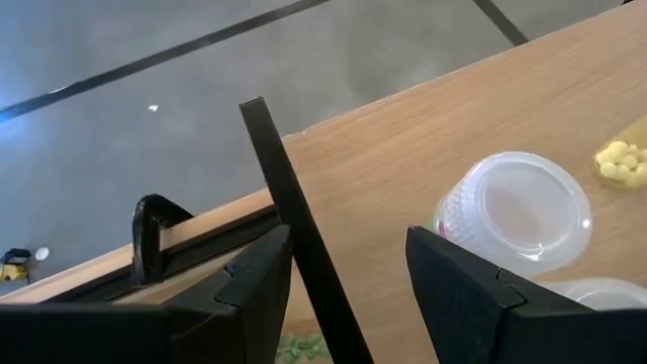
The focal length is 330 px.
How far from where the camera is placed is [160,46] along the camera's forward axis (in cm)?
153.6

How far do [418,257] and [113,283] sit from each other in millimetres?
278

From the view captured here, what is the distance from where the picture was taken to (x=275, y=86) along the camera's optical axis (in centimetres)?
137.8

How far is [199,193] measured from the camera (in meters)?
1.214

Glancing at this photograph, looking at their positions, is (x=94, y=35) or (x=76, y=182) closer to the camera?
(x=76, y=182)

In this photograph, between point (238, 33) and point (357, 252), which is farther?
point (238, 33)

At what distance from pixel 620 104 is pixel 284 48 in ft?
4.794

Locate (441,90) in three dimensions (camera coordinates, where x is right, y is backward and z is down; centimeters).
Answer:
(5.8, -16.5, -4.8)

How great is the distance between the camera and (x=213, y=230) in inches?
11.26

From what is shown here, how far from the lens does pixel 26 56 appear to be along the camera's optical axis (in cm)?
159.3

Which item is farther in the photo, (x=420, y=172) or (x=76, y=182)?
(x=76, y=182)

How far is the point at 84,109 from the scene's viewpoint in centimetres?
142.9

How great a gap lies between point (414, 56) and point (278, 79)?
1.916 ft

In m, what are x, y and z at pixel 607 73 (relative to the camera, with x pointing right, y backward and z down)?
(0.139, -0.159, -0.055)

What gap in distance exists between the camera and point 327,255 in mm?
108

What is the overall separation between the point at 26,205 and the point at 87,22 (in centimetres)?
98.4

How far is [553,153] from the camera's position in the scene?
14.5cm

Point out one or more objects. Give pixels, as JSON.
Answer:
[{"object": "clear white-capped bottle", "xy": [515, 213]}]
